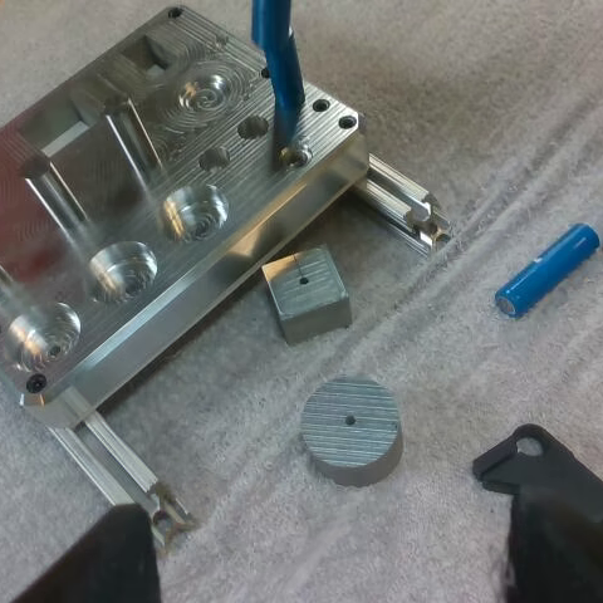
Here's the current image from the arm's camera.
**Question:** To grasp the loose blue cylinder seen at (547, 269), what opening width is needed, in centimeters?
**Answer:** 1.8 centimeters, roughly.

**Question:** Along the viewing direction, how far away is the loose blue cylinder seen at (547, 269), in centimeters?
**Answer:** Estimated at 42.2 centimeters.

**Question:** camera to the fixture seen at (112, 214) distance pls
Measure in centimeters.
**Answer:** 43.6 centimeters or so.

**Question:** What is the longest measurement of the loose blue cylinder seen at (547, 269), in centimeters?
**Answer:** Roughly 6.9 centimeters.

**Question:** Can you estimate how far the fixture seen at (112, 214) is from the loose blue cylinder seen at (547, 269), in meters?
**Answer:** Just about 0.245 meters.

